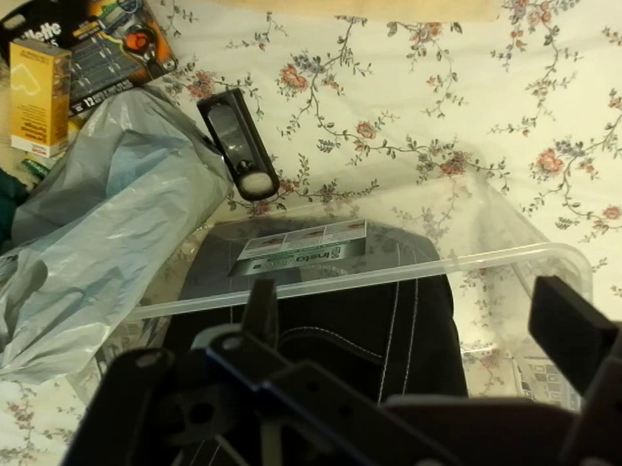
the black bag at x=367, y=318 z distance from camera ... 55.1 cm
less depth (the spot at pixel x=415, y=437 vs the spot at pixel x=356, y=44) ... the spot at pixel x=415, y=437
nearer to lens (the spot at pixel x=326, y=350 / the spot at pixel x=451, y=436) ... the spot at pixel x=451, y=436
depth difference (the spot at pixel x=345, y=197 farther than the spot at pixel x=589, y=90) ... 11.5 cm
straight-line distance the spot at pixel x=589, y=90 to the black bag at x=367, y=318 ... 37.3 cm
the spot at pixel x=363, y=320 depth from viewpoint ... 54.4 cm
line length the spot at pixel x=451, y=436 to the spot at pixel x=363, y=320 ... 46.4 cm
